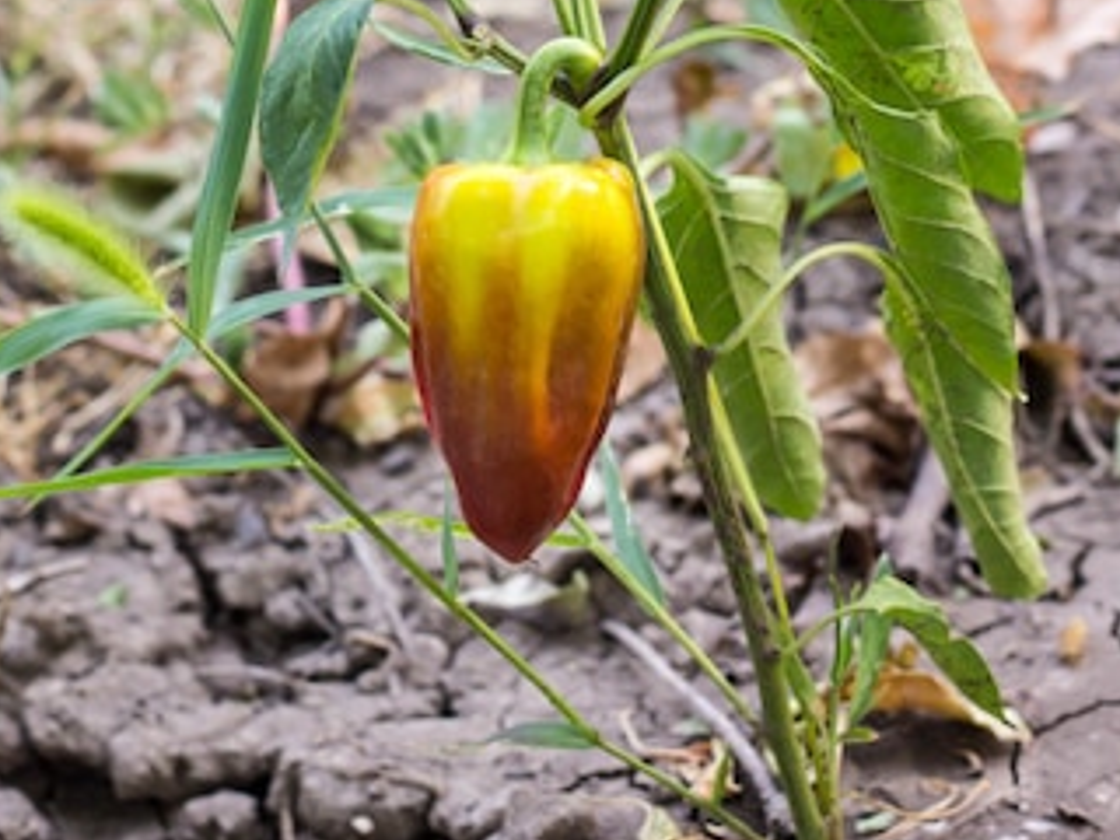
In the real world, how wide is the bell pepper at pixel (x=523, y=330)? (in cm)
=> About 5cm
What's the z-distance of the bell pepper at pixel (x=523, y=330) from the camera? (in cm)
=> About 96cm
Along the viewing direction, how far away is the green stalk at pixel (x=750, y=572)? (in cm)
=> About 103cm
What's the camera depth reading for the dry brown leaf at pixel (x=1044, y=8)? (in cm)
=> About 141cm
